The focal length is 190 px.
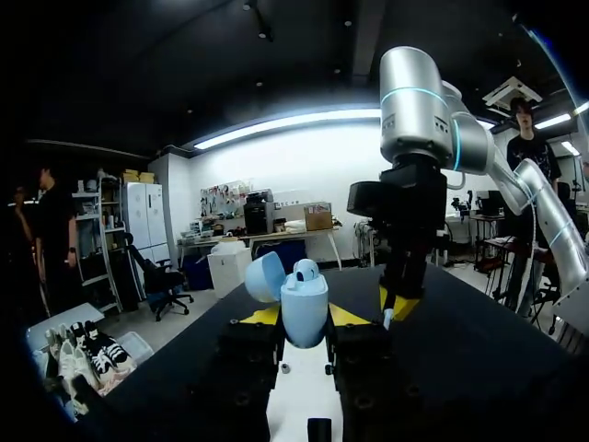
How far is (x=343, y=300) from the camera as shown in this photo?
17.78 inches

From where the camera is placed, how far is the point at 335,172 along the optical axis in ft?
10.066

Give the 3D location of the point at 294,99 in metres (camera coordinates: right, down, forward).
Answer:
(-0.233, -2.195, 2.684)

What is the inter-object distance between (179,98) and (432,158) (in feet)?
12.801

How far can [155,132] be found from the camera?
2.668 meters

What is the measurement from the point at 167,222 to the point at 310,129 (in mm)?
3105

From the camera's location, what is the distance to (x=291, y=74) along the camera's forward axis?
7.620 feet

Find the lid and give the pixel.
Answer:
(259,277)

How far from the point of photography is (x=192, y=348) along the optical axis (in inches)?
10.75

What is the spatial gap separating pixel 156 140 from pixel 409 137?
4.506 metres

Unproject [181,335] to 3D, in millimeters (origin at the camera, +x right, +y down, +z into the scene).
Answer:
(-275, 226, 313)

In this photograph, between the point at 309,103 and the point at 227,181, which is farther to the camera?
the point at 227,181

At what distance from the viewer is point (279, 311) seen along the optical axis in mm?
113

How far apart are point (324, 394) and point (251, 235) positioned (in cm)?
281.6

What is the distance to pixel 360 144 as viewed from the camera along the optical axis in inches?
117.31

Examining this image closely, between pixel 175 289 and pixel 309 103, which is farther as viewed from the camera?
pixel 309 103

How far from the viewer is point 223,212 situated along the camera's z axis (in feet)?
11.050

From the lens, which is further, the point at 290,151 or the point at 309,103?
the point at 290,151
